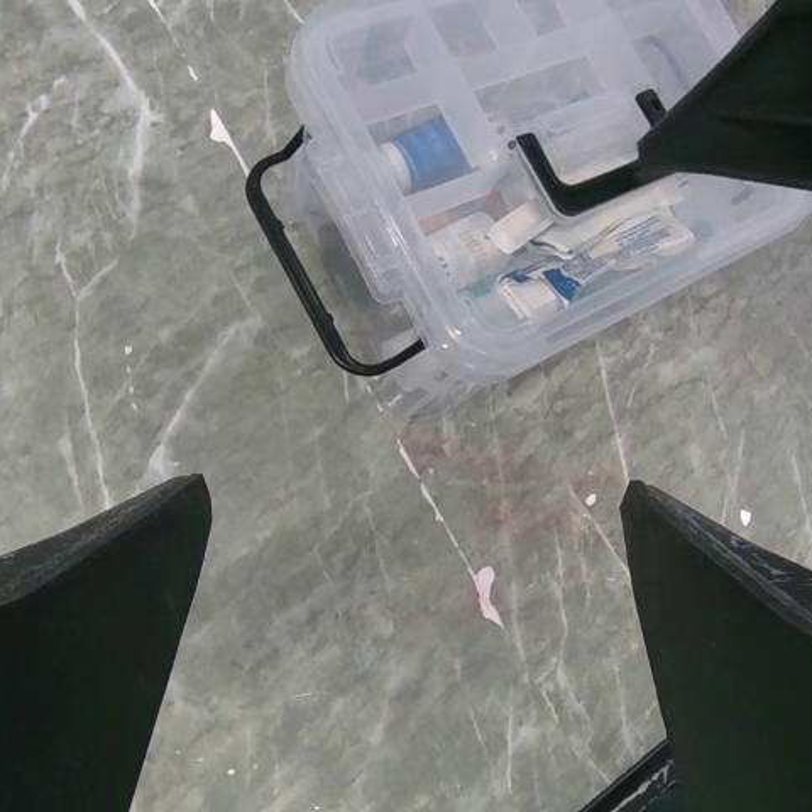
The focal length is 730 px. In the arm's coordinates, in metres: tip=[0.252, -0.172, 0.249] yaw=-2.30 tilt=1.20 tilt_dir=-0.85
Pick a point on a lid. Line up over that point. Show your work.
Lid: pixel (427, 76)
Spot straight below the gripper: (289, 575)
Offset right in the image ≈ 0.026 m
Offset up in the image ≈ 0.193 m
Image right, in the arm's axes = (cos(yaw), sin(yaw)) = (cos(-2.30), sin(-2.30)) = (-0.666, -0.746)
Image up, in the arm's axes = (-sin(yaw), cos(yaw)) = (0.746, -0.666)
Move = offset right × image right + offset up × image up = 0.026 × (-0.666, -0.746) + 0.193 × (0.746, -0.666) = (0.127, -0.148) m
Goal = tip + move = (0.252, -0.172) + (0.127, -0.148) = (0.379, -0.320) m
Length of the move = √(0.127² + (-0.148)²) = 0.195 m
Lined up to begin with (within 0.02 m)? 0.195 ≥ 0.02, so no
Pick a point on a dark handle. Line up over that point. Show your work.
Dark handle: pixel (322, 320)
Spot straight below the gripper: (289, 575)
Offset right in the image ≈ -0.003 m
Offset up in the image ≈ 0.101 m
Image right, in the arm's axes = (cos(yaw), sin(yaw)) = (cos(-2.30), sin(-2.30)) = (-0.666, -0.746)
Image up, in the arm's axes = (-sin(yaw), cos(yaw)) = (0.746, -0.666)
Move = offset right × image right + offset up × image up = -0.003 × (-0.666, -0.746) + 0.101 × (0.746, -0.666) = (0.077, -0.065) m
Goal = tip + move = (0.252, -0.172) + (0.077, -0.065) = (0.329, -0.237) m
Length of the move = √(0.077² + (-0.065)²) = 0.101 m
Lined up to begin with (within 0.02 m)? 0.101 ≥ 0.02, so no
